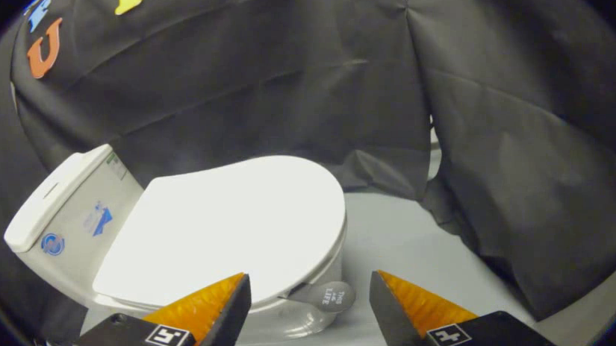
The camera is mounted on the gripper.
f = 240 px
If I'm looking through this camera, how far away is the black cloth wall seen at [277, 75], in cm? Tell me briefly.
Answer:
Roughly 86.0 cm from the viewpoint.
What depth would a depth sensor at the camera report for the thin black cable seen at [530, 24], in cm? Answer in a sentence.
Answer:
I can't see the thin black cable here.
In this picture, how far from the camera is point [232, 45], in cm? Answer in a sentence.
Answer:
That's 73.8 cm.
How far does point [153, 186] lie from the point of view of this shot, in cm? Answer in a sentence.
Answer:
It's about 49.1 cm away.
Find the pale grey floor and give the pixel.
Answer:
[396, 232]
